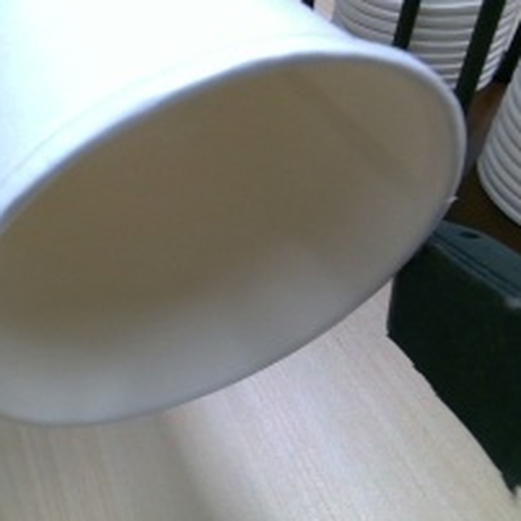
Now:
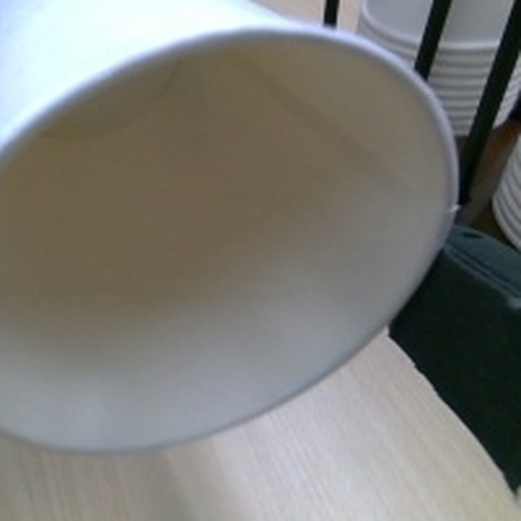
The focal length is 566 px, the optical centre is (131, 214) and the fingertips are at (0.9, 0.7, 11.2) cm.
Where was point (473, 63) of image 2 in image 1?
[455, 24]
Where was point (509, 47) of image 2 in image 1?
[491, 9]
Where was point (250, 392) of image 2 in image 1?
[239, 364]
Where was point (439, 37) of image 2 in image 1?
out of view
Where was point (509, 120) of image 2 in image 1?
[492, 82]
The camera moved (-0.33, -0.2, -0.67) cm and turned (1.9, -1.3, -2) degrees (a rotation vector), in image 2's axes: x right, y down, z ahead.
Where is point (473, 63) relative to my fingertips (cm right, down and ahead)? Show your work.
Match in image 1: (455, 24)
Lens distortion: small
With the camera's turn undone = (455, 24) rotated by (-1.9, 1.3, 2) degrees = (475, 54)
Shift in y = 54 − 63 = -9 px, too small to triangulate
Depth ≈ 22.9 cm
Right of the camera ≈ 14.0 cm
Down from the camera ≈ -6.2 cm
Offset = (right, down, depth) − fingertips = (14.0, -6.2, 22.9) − (0.9, 0.7, 11.2) = (13.1, -6.9, 11.7) cm
If I closed now, would that point be between the fingertips? no
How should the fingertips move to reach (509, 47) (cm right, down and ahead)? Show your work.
Match in image 1: (491, 9)
Lens distortion: small, but the parallax is too slight for a reliable depth
Depth ≈ 17.9 cm
Right of the camera = (x − centre x) × depth ÷ focal length = (509 − 131) × 17.9 ÷ 566 = 12.0 cm
Down from the camera = (y − centre y) × depth ÷ focal length = (47 − 214) × 17.9 ÷ 566 = -5.3 cm
Offset = (right, down, depth) − fingertips = (12.0, -5.3, 17.9) − (0.9, 0.7, 11.2) = (11.1, -6.0, 6.7) cm
If I closed now, would that point be between the fingertips? no
